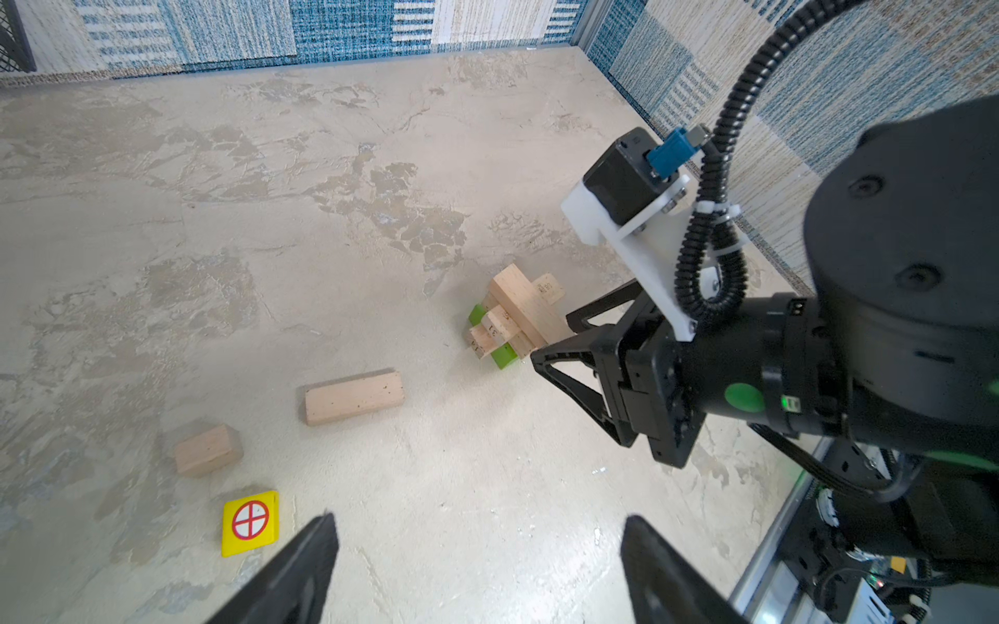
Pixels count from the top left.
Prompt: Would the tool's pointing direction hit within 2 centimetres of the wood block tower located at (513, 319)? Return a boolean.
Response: false

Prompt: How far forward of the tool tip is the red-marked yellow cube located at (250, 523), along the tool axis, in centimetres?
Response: The red-marked yellow cube located at (250, 523): 8 centimetres.

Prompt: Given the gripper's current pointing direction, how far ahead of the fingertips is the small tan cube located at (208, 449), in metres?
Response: 0.11 metres or so.

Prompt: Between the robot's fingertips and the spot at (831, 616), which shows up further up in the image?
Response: The robot's fingertips are further up in the image.

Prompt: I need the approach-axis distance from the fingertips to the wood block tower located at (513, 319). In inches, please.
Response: Looks like 7 inches.

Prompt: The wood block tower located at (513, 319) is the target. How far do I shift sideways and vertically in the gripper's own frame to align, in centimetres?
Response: Move the gripper 3 centimetres to the right and 4 centimetres down.

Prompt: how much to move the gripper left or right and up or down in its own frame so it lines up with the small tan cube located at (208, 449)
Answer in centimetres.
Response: Aligning the claw with the small tan cube located at (208, 449) in the gripper's frame takes 18 centimetres to the left and 10 centimetres down.

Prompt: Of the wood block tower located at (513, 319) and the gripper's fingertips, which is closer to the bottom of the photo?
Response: The gripper's fingertips are closer to the bottom edge than the wood block tower located at (513, 319).

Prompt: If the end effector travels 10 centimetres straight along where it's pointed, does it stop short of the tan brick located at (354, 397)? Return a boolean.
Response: true

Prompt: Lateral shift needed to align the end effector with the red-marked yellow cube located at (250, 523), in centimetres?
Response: 15 centimetres to the left or so.

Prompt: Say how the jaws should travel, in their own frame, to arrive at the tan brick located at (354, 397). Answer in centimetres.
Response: In gripper coordinates, the offset from the fingertips to the tan brick located at (354, 397) is 10 centimetres to the left, 11 centimetres down and 16 centimetres forward.

